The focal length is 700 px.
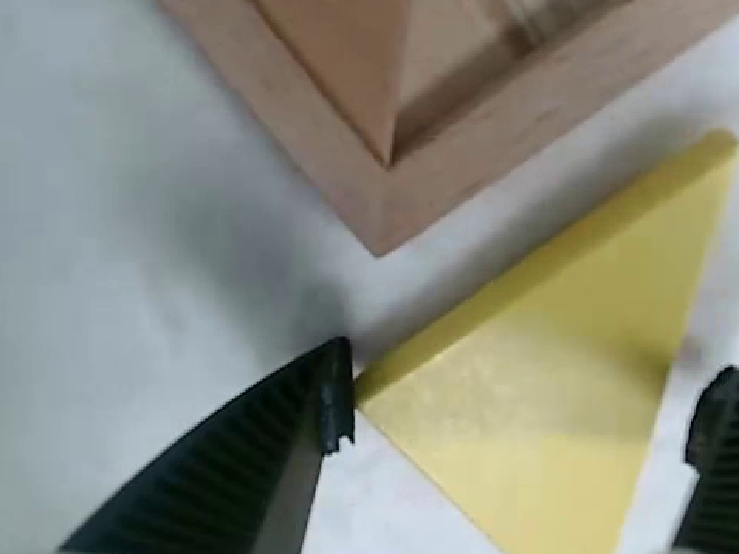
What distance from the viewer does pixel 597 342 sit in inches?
4.36

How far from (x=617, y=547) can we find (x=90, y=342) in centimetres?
10.2

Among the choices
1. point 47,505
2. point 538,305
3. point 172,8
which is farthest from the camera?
point 47,505

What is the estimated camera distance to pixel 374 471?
0.430ft

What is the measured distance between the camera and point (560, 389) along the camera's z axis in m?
0.115

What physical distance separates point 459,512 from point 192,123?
0.087m

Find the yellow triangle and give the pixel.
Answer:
[570,356]

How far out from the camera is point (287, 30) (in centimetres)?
8.7

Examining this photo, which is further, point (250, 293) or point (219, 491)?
point (250, 293)

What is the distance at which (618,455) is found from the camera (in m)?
0.121

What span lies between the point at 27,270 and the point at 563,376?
0.089m

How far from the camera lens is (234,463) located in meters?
0.096

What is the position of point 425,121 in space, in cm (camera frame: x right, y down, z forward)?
(0.8, -2.2, 9.7)

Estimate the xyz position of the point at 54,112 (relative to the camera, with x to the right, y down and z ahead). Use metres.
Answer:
(-0.047, -0.024, 0.104)

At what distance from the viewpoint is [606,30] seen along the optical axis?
0.288ft

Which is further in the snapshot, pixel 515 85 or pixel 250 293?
pixel 250 293

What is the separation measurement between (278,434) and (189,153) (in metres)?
0.044

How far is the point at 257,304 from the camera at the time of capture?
117 millimetres
